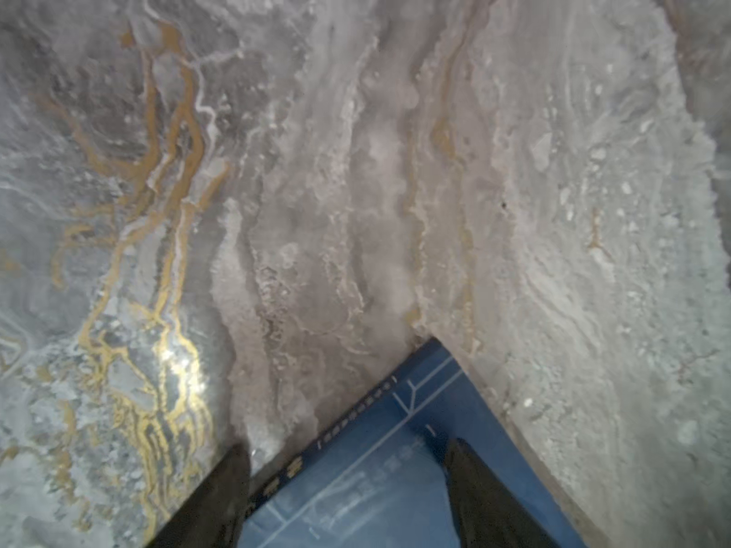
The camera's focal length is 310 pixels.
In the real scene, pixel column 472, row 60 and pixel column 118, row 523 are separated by 16.8 cm, point to point.
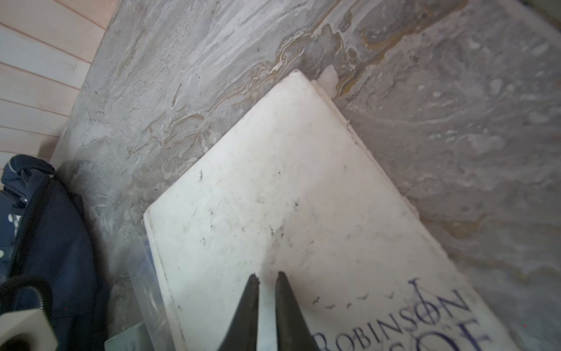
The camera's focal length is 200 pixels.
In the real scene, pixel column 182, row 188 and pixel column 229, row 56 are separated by 10.6 cm, point to point.
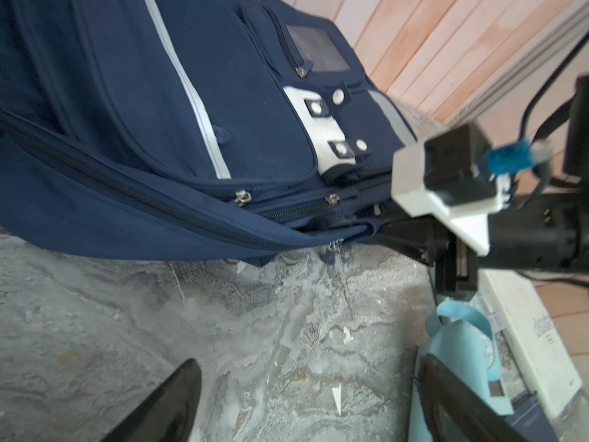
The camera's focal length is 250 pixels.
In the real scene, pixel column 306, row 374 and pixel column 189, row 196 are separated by 16.1 cm, point to point.
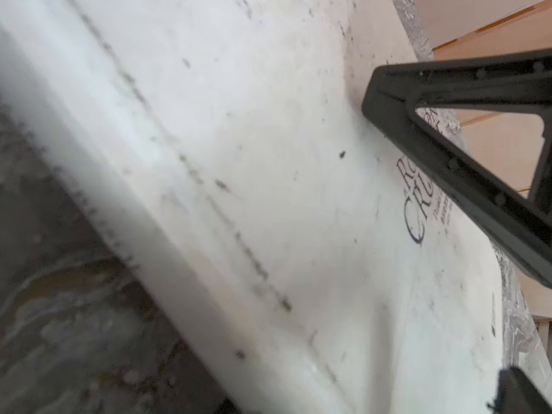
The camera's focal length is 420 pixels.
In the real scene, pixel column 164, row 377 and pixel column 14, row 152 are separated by 5.2 cm, point to point.
